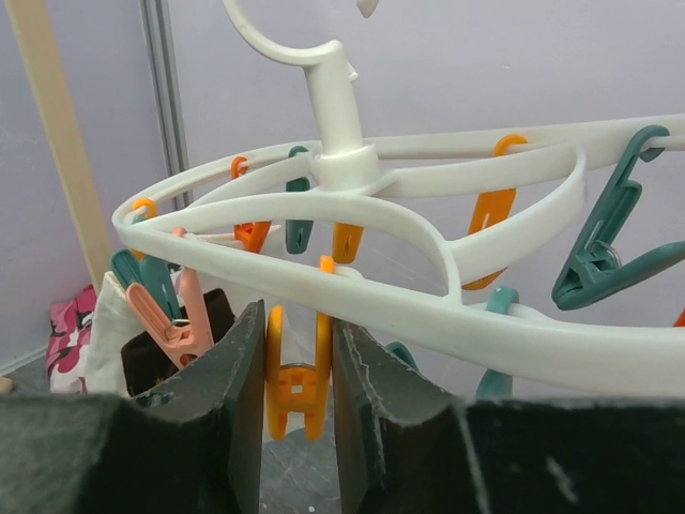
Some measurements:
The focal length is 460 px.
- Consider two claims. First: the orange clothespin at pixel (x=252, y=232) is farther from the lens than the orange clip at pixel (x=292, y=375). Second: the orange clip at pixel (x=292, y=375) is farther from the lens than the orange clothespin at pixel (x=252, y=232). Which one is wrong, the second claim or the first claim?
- the second claim
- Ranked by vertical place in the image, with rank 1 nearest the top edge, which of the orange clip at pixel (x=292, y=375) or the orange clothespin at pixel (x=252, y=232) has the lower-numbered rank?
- the orange clothespin
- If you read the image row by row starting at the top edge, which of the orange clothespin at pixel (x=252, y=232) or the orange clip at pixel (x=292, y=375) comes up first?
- the orange clothespin
